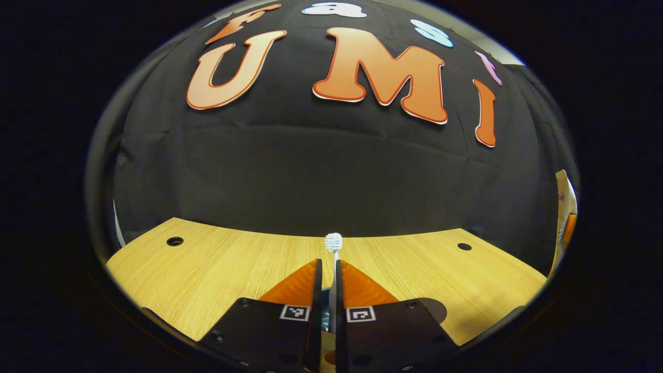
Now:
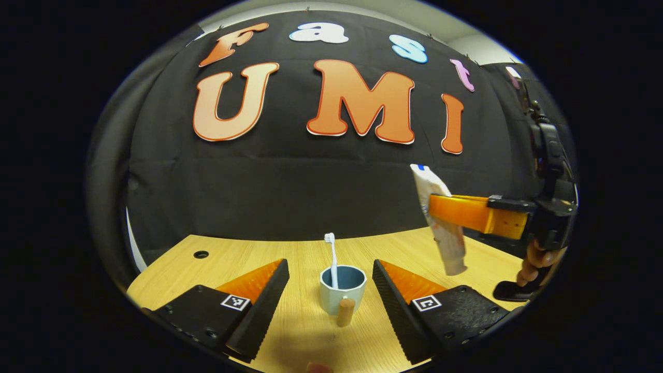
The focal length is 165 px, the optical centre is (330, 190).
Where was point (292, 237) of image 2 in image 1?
[286, 229]
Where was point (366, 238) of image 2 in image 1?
[379, 238]
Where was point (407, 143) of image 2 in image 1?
[440, 123]
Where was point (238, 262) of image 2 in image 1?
[213, 255]
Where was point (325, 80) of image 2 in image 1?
[339, 44]
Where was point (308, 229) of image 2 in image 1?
[308, 221]
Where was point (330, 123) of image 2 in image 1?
[344, 87]
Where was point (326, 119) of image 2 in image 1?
[339, 82]
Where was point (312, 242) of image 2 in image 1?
[310, 239]
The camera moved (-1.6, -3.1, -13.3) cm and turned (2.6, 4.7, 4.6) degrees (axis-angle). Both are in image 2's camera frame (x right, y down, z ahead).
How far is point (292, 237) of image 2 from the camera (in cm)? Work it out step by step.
Same point in image 1: (286, 229)
Lens distortion: too large to triangulate
Estimated depth ≈ 57.4 cm
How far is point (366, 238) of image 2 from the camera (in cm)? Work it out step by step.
Same point in image 1: (379, 238)
Lens distortion: too large to triangulate
Estimated depth ≈ 61.4 cm
